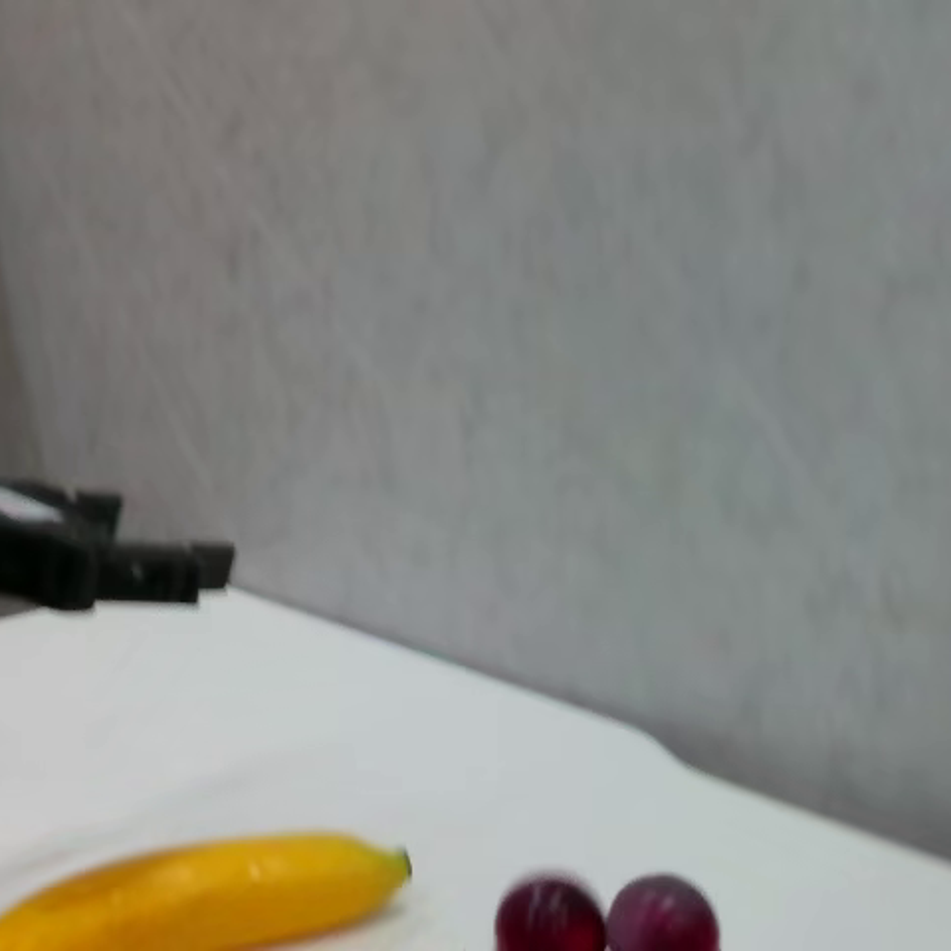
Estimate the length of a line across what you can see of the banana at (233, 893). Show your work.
True size ≈ 14.4 cm
Endpoints: (10, 907), (404, 884)
Size in pixels = sqrt((404 - 10)^2 + (907 - 884)^2) = 395 px
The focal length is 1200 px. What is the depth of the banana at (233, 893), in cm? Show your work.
Distance = focal length * true size / size in pixels = 1200 * 14.4 / 395 = 43.7 cm
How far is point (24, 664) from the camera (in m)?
0.728
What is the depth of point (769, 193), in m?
0.590
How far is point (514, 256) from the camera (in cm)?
69.5
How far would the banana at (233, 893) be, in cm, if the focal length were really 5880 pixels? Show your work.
Distance = focal length * true size / size in pixels = 5880 * 14.4 / 395 = 214.4 cm
